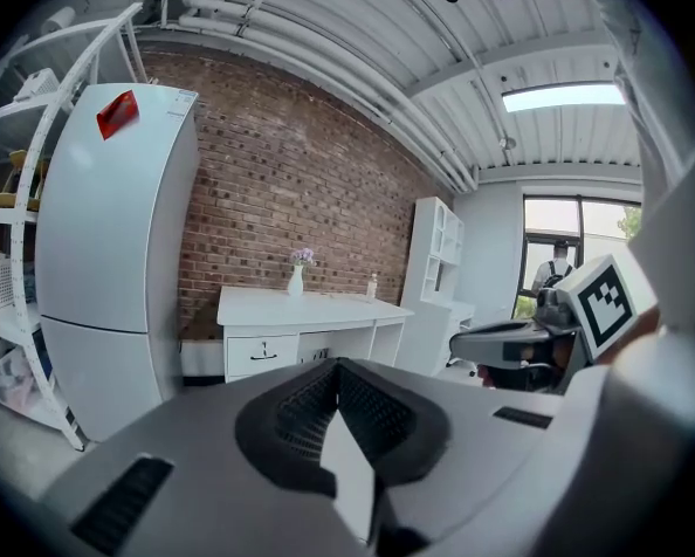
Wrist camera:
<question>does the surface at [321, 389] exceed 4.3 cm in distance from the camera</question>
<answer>yes</answer>
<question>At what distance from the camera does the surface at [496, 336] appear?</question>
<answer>~14.7 cm</answer>
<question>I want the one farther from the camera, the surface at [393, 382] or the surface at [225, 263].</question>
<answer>the surface at [225, 263]</answer>
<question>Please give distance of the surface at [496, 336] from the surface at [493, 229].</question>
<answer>~304.0 cm</answer>
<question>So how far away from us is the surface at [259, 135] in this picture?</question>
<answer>~92.8 cm</answer>
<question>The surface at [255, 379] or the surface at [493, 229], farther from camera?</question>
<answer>the surface at [493, 229]</answer>
